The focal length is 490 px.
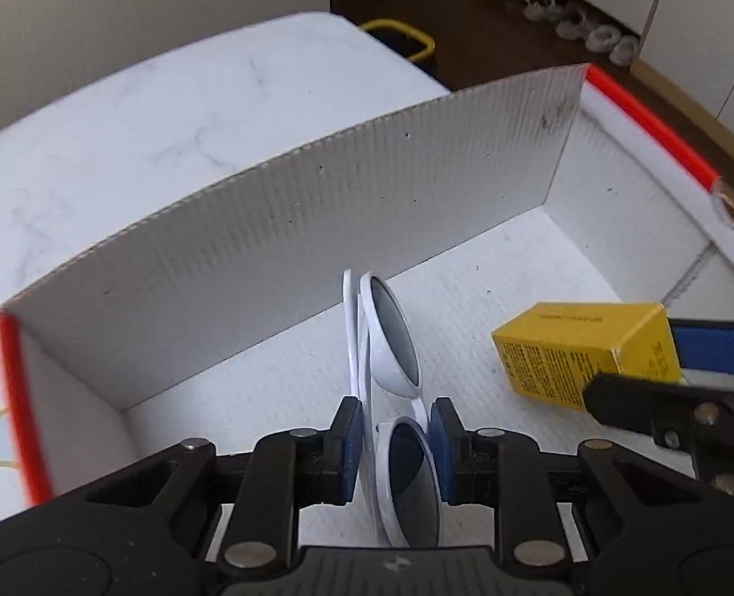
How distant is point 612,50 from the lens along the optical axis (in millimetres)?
1624

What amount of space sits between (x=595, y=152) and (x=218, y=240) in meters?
0.187

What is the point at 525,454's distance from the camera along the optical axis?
92 millimetres

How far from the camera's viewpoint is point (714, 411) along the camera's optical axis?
0.096 meters

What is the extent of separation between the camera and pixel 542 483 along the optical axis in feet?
0.262

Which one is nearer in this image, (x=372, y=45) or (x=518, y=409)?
(x=518, y=409)

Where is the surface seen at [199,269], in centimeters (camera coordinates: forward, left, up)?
(18.6, 6.6, 1.1)

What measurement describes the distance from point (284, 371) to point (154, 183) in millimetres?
174

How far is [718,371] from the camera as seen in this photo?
0.132 meters

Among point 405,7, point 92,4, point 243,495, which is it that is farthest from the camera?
point 405,7

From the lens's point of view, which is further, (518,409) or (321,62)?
(321,62)

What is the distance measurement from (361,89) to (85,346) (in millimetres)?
280

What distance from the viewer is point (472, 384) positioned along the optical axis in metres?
0.236

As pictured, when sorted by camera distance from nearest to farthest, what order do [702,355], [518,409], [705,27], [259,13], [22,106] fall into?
[702,355], [518,409], [22,106], [259,13], [705,27]

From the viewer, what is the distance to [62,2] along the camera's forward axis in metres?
0.728

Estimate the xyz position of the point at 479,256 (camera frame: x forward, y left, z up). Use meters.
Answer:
(0.274, -0.064, 0.023)

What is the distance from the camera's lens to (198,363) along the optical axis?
233 millimetres

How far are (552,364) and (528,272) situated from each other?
117mm

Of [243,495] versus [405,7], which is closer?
[243,495]

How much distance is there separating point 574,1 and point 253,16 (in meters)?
1.478

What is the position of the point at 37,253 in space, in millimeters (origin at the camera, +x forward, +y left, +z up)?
(288, 230, 30)

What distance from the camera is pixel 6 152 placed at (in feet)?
1.138

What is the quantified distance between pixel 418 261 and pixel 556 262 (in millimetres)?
81
